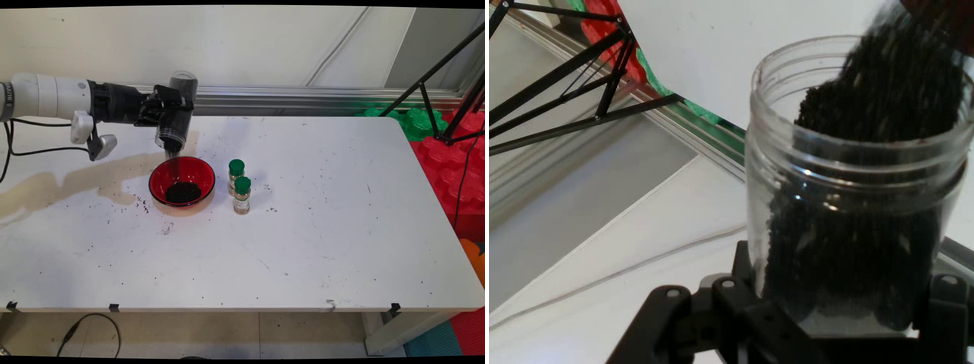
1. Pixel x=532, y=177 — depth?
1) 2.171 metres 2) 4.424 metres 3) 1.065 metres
3) 1.065 metres
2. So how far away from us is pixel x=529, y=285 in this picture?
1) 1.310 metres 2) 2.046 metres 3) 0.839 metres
3) 0.839 metres
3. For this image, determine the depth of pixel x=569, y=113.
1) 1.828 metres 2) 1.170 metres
2) 1.170 metres
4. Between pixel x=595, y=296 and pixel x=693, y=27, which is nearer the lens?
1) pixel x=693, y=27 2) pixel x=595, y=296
1) pixel x=693, y=27
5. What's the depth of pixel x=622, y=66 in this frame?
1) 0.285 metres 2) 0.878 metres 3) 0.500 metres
2) 0.878 metres
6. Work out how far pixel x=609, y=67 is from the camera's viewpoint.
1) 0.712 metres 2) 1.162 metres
2) 1.162 metres
